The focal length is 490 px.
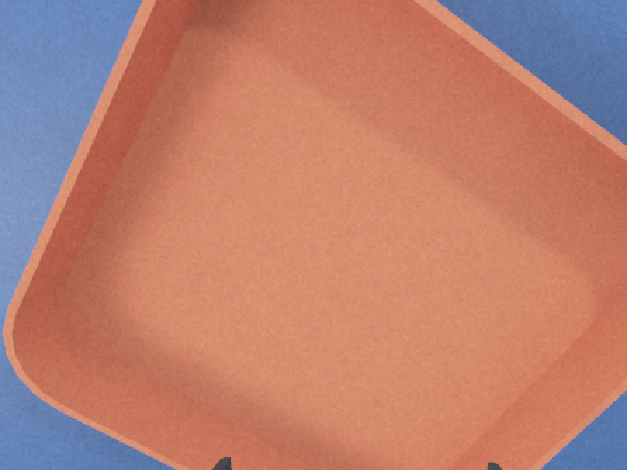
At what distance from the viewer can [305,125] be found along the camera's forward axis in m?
0.241

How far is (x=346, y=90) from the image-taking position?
0.234m

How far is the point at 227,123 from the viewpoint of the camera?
244 mm

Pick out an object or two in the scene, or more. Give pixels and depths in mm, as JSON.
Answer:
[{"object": "tray", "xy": [346, 248], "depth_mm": 260}]

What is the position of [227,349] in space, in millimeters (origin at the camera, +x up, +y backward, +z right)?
(-68, -286, -51)

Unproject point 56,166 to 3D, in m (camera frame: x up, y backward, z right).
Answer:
(0.035, -0.262, -0.132)

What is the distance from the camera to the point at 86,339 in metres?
0.291

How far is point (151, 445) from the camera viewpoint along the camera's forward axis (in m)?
0.259

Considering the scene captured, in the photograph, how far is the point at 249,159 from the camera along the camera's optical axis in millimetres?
249

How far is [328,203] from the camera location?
0.829ft

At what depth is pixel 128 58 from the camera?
0.194m
